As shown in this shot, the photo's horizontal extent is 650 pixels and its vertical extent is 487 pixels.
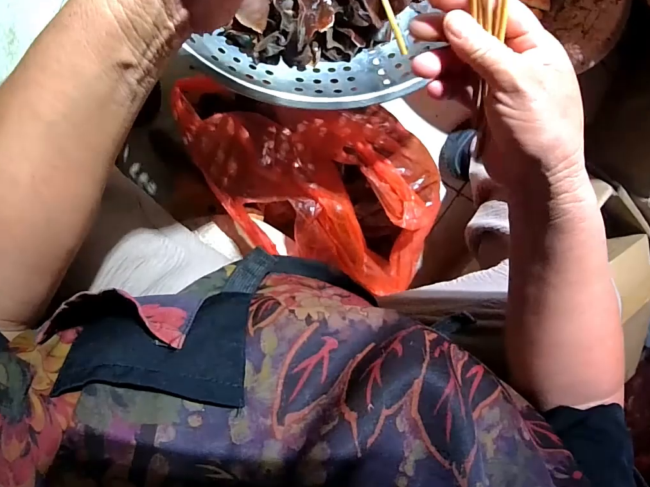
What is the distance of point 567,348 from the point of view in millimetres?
224

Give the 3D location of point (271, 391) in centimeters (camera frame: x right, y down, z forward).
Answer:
(-2.2, 6.6, 16.5)

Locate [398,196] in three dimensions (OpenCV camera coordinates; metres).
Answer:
(0.090, -0.056, 0.478)

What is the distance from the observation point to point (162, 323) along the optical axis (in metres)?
0.18

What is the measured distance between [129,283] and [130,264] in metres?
0.02

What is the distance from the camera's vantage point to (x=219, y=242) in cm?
48.7

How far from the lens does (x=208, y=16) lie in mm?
158

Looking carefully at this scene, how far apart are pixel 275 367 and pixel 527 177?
0.16m

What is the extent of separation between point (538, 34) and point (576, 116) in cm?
5.3

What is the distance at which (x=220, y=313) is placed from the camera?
7.74 inches

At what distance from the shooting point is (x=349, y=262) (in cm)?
53.4

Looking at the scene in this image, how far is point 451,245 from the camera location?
29.83 inches

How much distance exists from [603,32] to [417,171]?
0.38 m

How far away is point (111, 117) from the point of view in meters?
0.15

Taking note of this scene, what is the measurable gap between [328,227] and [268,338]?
1.085 ft

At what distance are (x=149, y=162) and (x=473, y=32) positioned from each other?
1.898 feet

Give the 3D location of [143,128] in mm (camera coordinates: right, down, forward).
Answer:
(-303, -183, 590)

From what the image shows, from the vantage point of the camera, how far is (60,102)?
12.9 centimetres
